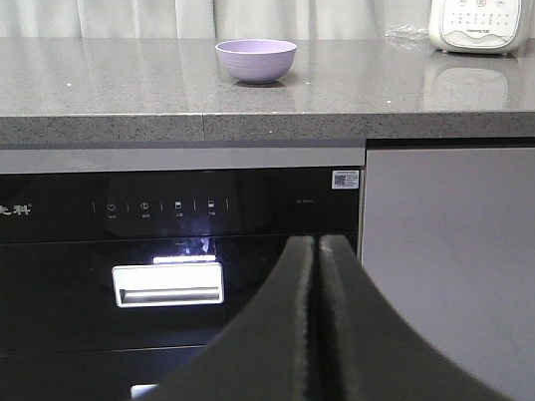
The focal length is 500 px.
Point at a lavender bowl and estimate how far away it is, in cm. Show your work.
Position in the image: (253, 60)
Edges: (221, 61), (292, 61)
Size in the image = 292 − 221 = 71 px
Real size ≈ 11.3 cm
Depth = focal length × real size ÷ size in the image = 500 × 11.3 ÷ 71 = 79.6 cm
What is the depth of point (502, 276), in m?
0.82
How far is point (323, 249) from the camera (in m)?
0.11
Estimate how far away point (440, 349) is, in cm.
86.7
